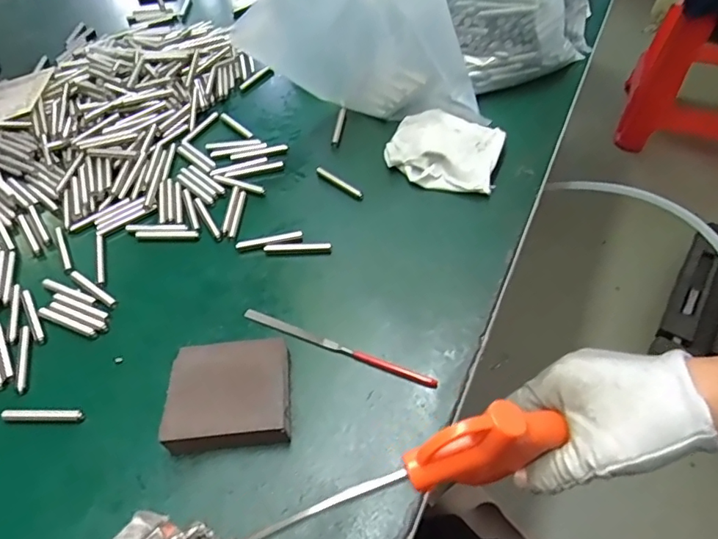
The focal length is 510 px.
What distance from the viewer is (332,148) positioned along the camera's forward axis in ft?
1.763

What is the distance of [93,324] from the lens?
41.3 cm

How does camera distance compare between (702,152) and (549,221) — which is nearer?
(549,221)

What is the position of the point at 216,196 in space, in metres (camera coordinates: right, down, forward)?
(-0.138, -0.071, 0.499)

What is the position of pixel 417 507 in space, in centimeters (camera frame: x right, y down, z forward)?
(3.6, 14.5, 31.3)

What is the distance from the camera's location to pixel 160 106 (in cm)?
58.9

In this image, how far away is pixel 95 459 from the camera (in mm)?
351

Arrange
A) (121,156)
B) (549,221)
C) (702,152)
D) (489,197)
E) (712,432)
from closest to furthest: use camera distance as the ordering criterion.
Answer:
(712,432), (489,197), (121,156), (549,221), (702,152)

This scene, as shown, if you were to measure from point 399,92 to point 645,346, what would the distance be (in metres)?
1.047

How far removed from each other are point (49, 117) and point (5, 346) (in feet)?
0.978

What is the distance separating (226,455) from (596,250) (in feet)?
3.835

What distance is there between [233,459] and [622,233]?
1.129m

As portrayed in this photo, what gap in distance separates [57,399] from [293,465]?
185 mm

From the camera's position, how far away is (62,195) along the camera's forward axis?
513 millimetres

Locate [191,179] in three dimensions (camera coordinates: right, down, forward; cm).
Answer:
(-16.8, -9.0, 51.4)

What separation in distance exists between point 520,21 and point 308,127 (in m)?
0.242

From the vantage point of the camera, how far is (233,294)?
42.7 centimetres

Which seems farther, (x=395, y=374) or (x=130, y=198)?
(x=130, y=198)

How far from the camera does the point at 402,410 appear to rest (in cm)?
35.5

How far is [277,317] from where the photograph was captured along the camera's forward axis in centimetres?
41.5

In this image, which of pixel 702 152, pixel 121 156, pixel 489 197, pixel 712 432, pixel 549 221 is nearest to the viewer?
pixel 712 432

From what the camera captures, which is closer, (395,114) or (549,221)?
(395,114)

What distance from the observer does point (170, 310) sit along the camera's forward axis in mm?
417
